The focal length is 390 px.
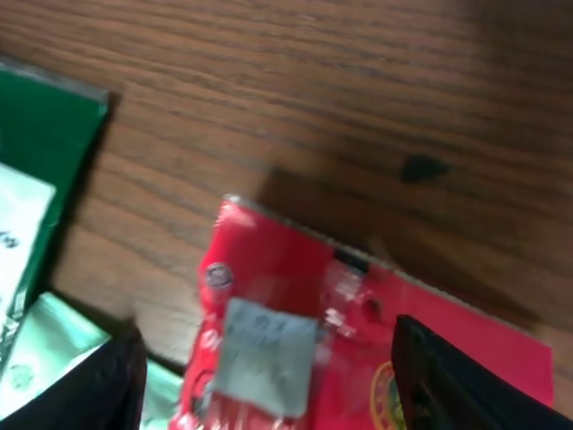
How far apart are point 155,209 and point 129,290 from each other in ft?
0.119

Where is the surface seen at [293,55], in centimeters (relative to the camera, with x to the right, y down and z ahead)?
(0.2, -6.2, 15.1)

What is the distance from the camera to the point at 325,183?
14.8 cm

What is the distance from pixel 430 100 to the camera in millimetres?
143

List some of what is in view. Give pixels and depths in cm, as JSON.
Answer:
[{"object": "mint-green packet", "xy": [60, 345], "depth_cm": 14.9}, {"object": "red packet", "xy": [287, 275], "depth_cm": 12.0}]

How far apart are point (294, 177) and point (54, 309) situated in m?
0.116

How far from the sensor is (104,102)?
15.8 cm

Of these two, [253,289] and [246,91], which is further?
[246,91]

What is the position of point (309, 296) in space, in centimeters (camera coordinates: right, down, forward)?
(0.7, 2.5, 11.8)

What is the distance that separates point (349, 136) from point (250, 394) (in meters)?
0.095

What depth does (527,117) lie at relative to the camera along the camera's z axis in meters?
0.138

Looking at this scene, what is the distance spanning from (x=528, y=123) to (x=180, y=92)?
130 mm

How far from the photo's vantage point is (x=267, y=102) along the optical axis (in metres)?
0.152

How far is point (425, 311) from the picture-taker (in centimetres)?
12.4

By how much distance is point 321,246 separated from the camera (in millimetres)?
123

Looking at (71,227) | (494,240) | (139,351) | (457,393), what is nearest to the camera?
(457,393)

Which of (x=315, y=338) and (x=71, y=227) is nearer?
(x=315, y=338)

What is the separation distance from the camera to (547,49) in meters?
0.138
